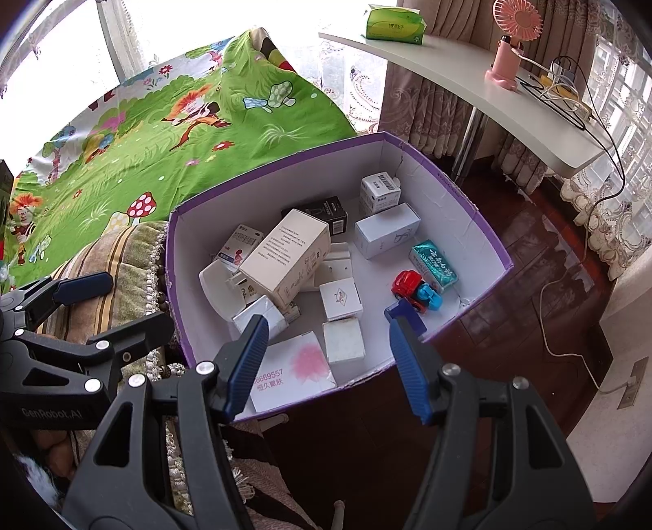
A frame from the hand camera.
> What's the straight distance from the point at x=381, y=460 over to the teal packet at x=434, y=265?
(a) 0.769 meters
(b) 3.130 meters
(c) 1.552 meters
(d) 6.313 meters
a
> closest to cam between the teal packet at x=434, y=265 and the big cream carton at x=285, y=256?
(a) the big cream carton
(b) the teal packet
a
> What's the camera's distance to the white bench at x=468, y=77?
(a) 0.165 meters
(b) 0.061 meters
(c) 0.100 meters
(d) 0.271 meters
d
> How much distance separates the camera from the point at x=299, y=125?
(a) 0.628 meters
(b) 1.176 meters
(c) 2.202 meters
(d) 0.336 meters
d
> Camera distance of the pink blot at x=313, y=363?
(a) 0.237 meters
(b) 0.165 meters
a
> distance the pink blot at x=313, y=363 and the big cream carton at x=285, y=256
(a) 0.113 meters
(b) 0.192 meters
a
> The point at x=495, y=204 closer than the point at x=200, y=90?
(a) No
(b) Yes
a
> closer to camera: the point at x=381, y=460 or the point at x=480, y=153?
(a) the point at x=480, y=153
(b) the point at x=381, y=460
b
